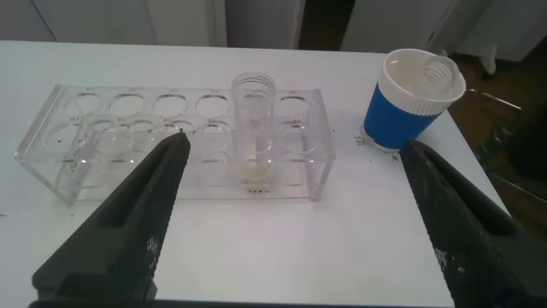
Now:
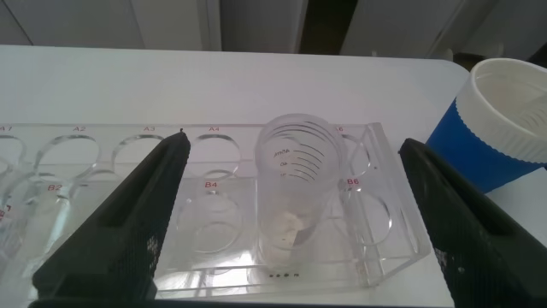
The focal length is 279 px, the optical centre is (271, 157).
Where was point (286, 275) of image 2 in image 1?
[260, 191]
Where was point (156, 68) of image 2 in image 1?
[174, 57]
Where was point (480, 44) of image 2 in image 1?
[475, 44]
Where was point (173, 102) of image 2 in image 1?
[186, 82]
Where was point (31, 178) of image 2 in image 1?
[104, 117]
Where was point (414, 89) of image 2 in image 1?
[371, 76]
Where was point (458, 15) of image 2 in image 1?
[450, 17]
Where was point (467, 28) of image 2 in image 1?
[461, 29]
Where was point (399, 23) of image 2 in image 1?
[394, 24]
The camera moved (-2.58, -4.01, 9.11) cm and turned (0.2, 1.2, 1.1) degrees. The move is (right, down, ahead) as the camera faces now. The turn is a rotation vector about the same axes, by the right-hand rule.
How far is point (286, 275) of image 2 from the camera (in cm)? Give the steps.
Match in image 1: (260, 191)
Lens distortion: small
Without the rotation = (260, 191) rotated by (-0.2, -1.2, -1.1) degrees = (255, 192)
Parallax in y = 192 − 275 = -83 px
Pixels from centre = 192 − 157 = 35 px
Depth = (focal length × move down − pixels from centre × move ahead) ÷ parallax = (279 × (-4.01) − 35 × 9.11) ÷ (-83) = (-1118.79 − 318.85) ÷ (-83) = -1437.64 ÷ (-83) = 17.3 cm
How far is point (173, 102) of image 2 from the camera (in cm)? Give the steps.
Match in image 1: (186, 82)
Lens distortion: small
Without the rotation = (186, 82) rotated by (-0.2, -1.2, -1.1) degrees = (178, 84)
Parallax in y = 84 − 102 = -18 px
Pixels from centre = 84 − 157 = -73 px
Depth = (focal length × move down − pixels from centre × move ahead) ÷ parallax = (279 × (-4.01) − (-73) × 9.11) ÷ (-18) = (-1118.79 − (-665.03)) ÷ (-18) = -453.76 ÷ (-18) = 25.2 cm
